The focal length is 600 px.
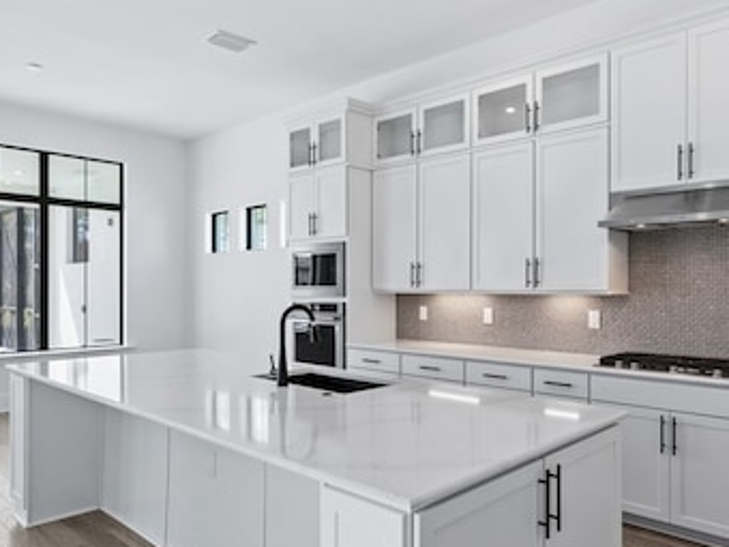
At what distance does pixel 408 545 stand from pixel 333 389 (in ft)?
4.59

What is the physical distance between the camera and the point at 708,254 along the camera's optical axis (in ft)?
10.9

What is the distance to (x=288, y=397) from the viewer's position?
2330 mm

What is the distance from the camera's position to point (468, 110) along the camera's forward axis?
4157 mm

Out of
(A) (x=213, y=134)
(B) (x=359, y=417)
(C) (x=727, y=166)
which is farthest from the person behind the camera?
(A) (x=213, y=134)

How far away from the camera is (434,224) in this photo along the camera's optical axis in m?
4.37

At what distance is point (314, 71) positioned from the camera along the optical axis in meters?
5.09

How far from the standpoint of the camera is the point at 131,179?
719cm

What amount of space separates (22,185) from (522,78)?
534 centimetres

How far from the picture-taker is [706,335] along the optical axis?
334 centimetres

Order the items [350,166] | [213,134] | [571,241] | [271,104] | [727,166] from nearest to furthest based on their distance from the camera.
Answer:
1. [727,166]
2. [571,241]
3. [350,166]
4. [271,104]
5. [213,134]

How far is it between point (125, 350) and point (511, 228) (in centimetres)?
493

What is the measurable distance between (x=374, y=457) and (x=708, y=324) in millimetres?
2604

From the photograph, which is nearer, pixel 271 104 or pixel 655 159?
pixel 655 159

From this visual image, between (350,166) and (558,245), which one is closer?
(558,245)

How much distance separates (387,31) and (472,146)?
1020 millimetres

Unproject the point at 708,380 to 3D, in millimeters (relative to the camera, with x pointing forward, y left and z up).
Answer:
(2831, -1659, -517)

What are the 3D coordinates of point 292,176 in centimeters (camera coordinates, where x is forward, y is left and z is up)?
(514, 60, 81)

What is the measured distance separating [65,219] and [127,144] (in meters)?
1.11

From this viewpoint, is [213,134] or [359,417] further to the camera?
[213,134]

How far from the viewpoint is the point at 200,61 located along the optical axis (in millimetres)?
4849

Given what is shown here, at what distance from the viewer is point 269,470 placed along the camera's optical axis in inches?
90.2

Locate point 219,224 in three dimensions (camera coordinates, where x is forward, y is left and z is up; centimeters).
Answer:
(709, 167, 57)
